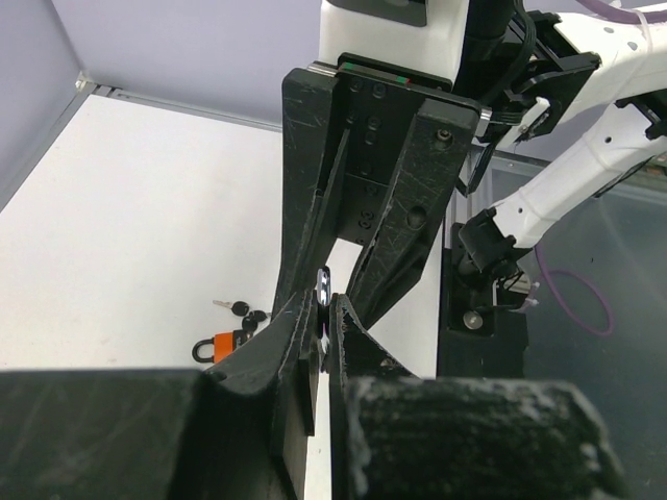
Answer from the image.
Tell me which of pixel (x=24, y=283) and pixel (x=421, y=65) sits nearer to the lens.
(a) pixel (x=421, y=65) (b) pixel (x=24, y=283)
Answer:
a
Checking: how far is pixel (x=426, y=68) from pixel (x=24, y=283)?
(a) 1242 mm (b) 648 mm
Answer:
b
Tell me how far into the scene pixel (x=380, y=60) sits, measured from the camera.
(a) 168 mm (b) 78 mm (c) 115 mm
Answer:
a
